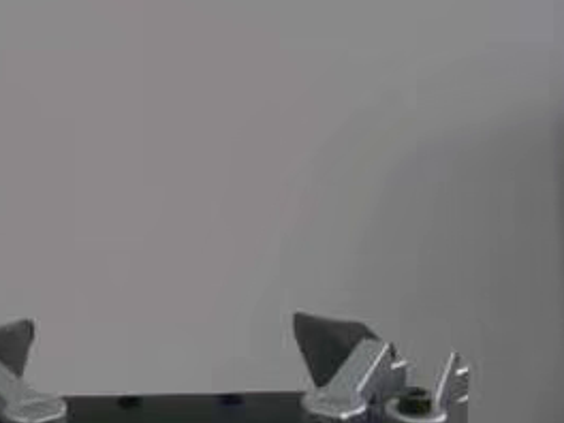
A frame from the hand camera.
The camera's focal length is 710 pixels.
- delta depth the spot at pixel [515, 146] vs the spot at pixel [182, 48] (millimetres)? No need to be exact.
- Around 93 millimeters
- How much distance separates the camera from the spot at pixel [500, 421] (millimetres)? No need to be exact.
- Around 609 millimeters
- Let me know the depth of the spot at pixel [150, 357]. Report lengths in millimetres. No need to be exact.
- Around 517 millimeters
